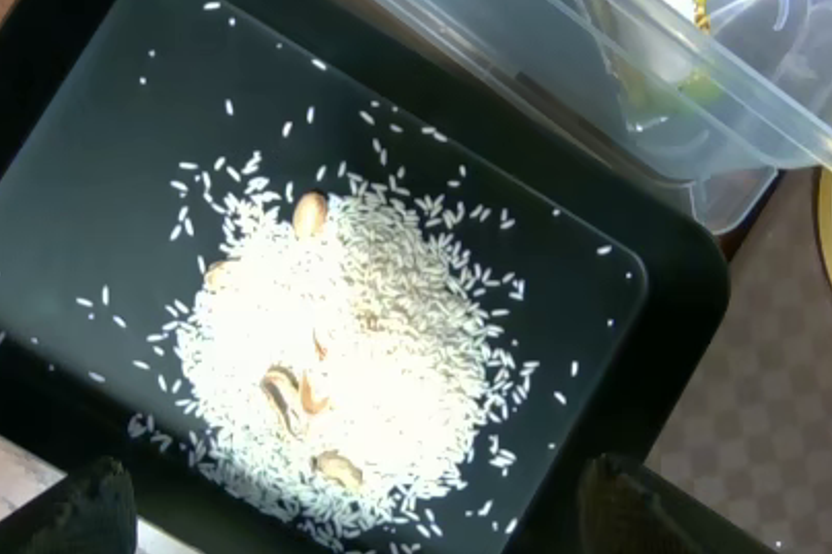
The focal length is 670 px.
Looking at the image, how far left or right of the fingertips is the black tray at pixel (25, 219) in centimeters? Leave out the unit. Use signs: + is right.
Answer: -12.8
So how far away from us is the black tray in this picture in centimeters? Leave out the unit.
Answer: 26.1
